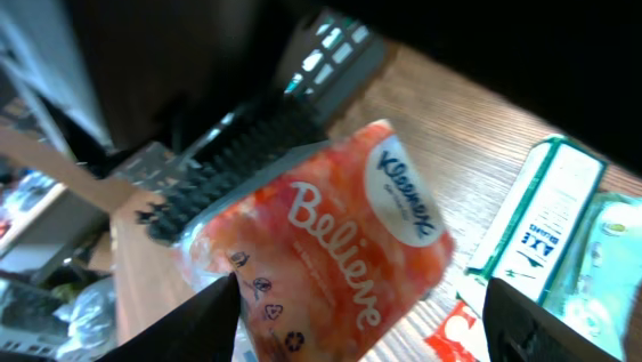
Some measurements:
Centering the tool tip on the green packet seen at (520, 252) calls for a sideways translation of 8.0 cm to the right.
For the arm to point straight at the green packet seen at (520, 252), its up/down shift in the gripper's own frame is 5.0 cm down.
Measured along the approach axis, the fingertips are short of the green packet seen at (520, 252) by 7.7 cm.
